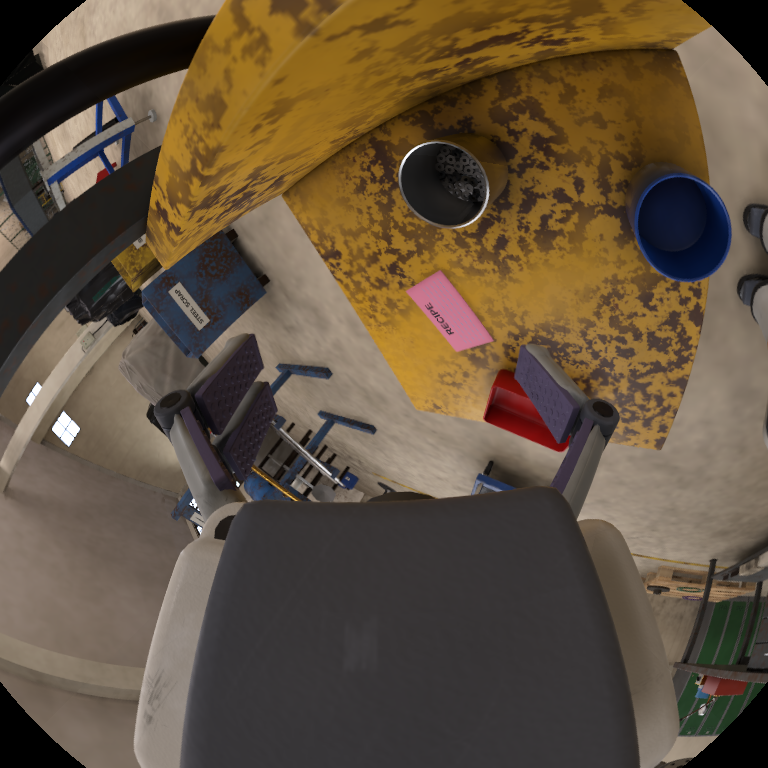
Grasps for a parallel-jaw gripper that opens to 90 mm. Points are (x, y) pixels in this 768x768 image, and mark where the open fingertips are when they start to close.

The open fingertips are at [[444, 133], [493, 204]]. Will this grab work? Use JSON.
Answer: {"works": true}

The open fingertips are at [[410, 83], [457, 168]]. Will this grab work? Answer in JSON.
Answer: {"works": false, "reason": "blocked"}

